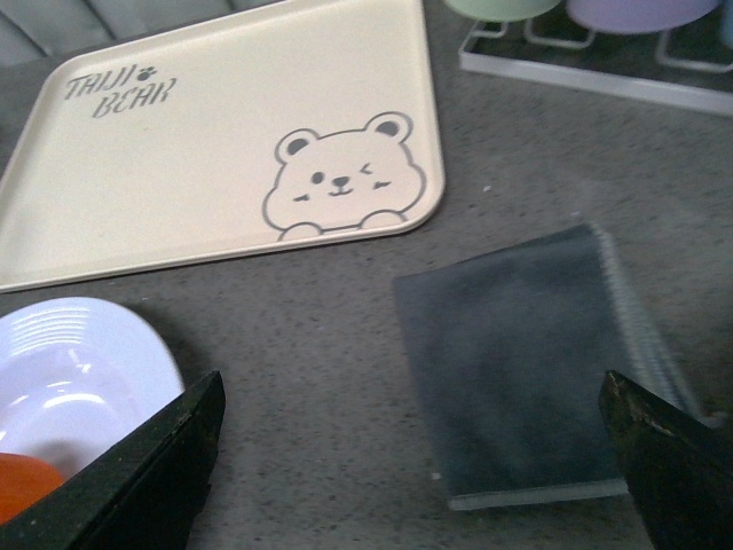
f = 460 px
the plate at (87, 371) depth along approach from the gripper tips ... 14.5 cm
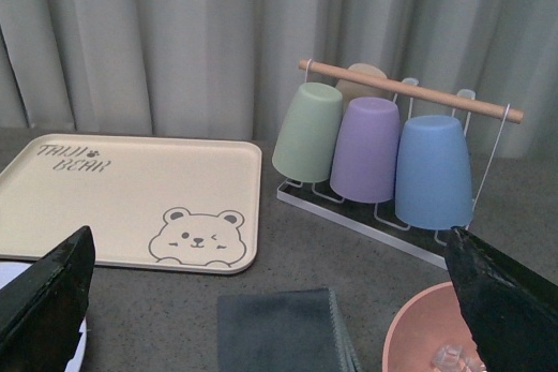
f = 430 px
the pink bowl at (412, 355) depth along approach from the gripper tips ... 13.2 cm
